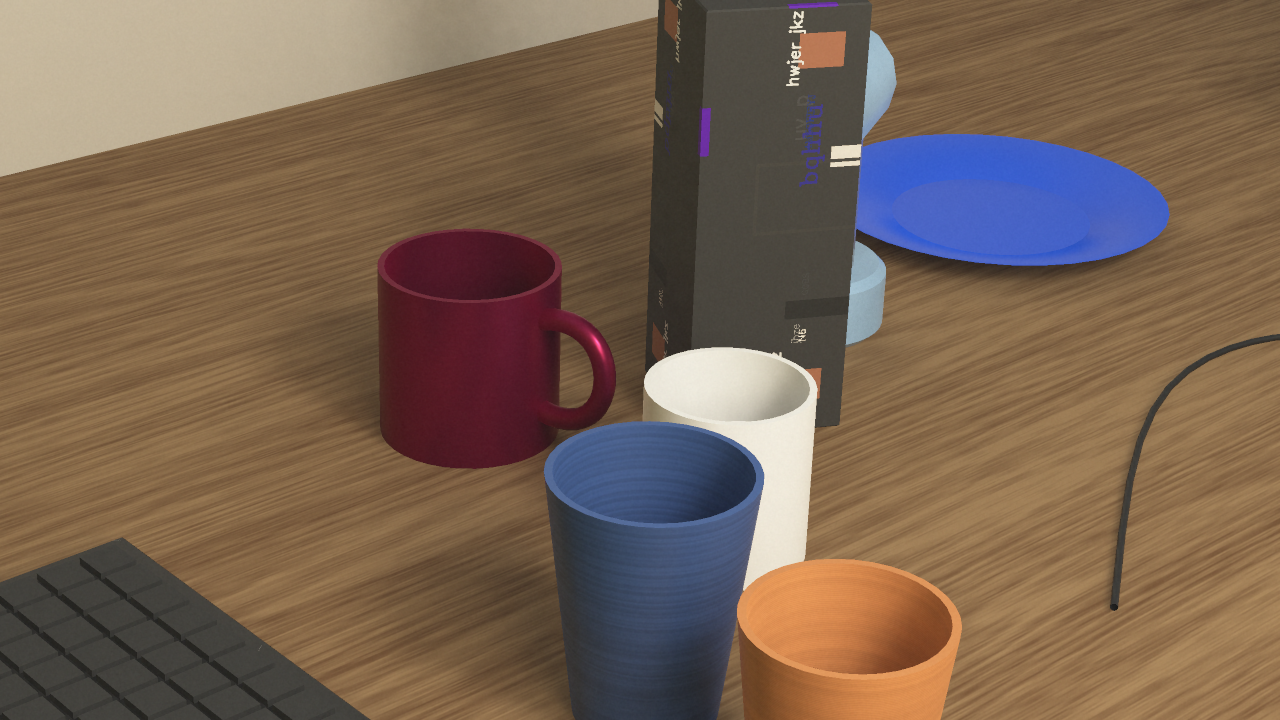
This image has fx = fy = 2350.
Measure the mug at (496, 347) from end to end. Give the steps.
Physical size: about 11.2 cm
Opposite edges: (494, 230), (499, 465)
Size in pixels = sqrt((499 - 494)^2 + (465 - 230)^2) = 235 px
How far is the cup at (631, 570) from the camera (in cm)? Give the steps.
Physical size: about 6.8 cm
Opposite edges: (555, 570), (746, 570)
Size in pixels = 746 - 555 = 191 px
Depth = focal length * physical size / size in pixels = 2350 * 6.8 / 191 = 83.7 cm
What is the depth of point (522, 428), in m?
1.043
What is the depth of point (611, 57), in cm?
155.5
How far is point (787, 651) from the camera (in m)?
0.792
